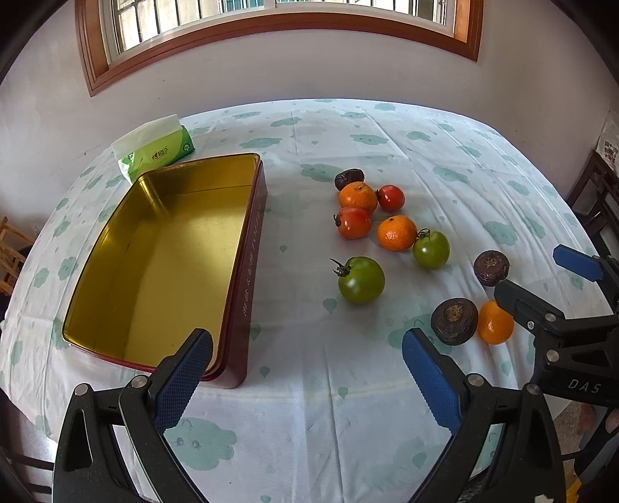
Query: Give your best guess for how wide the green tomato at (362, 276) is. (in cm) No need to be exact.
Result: ~4 cm
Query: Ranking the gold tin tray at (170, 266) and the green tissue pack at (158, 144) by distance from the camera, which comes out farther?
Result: the green tissue pack
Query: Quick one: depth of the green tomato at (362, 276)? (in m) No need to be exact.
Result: ~0.17 m
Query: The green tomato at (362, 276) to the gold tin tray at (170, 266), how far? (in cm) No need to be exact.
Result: ~19 cm
